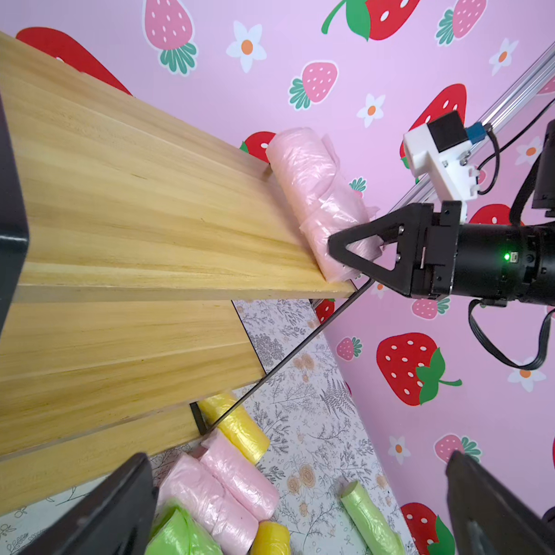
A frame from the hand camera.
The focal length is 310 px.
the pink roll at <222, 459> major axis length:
5.6 inches
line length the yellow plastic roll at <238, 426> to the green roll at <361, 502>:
10.8 inches
